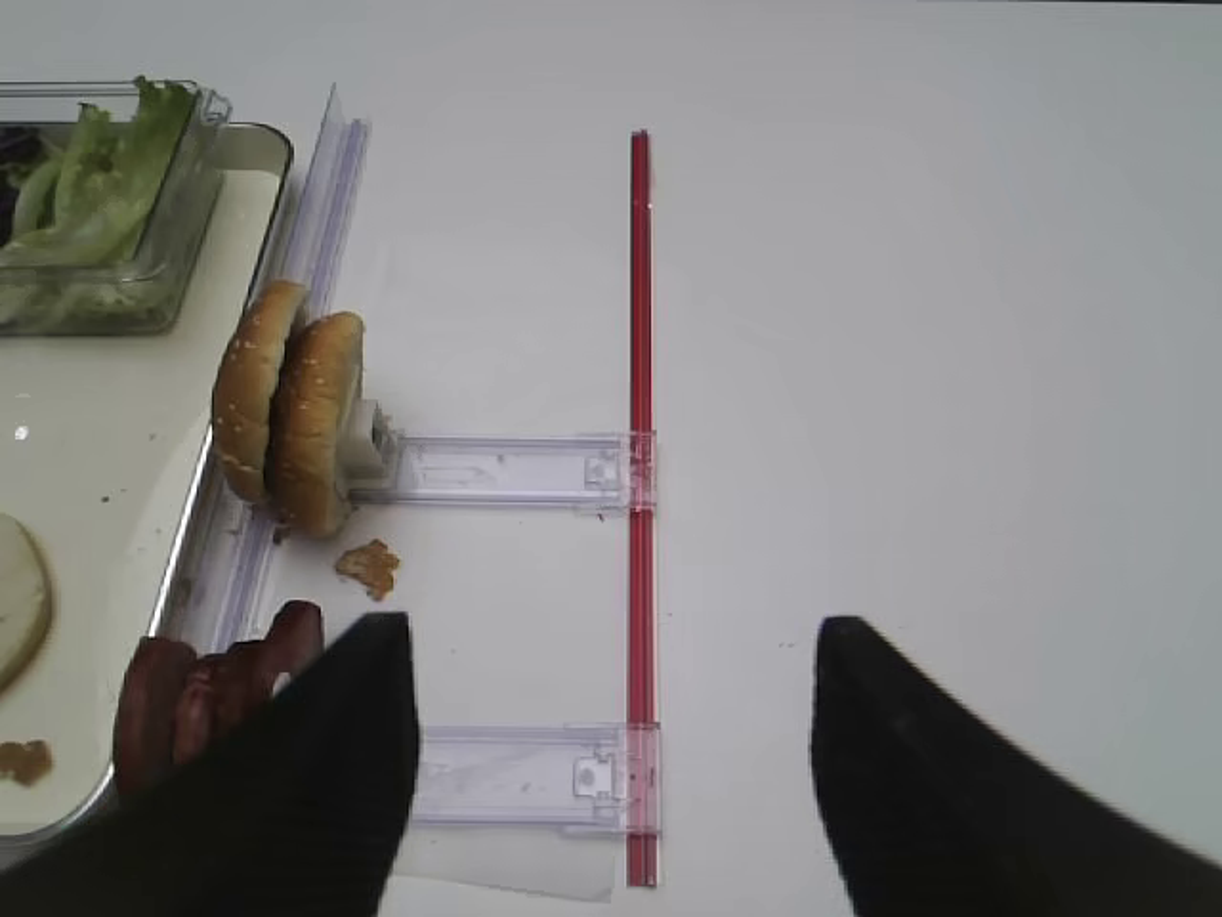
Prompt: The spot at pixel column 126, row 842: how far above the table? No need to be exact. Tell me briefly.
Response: Its height is 286 millimetres.

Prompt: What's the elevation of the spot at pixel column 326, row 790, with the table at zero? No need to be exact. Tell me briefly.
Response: It's 271 millimetres up.

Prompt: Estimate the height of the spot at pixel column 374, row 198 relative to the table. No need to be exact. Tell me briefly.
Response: It's 0 millimetres up.

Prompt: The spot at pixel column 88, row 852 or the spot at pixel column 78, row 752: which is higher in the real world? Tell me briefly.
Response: It's the spot at pixel column 88, row 852.

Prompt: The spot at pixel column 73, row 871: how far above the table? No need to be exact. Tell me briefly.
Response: Its height is 289 millimetres.

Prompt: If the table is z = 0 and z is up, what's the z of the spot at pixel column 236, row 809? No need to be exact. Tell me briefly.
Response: It's 282 millimetres up.

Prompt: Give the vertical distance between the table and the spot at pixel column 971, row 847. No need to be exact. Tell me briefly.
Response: It's 283 millimetres up.

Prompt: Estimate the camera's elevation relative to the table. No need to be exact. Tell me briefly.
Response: The camera is at 362 millimetres.

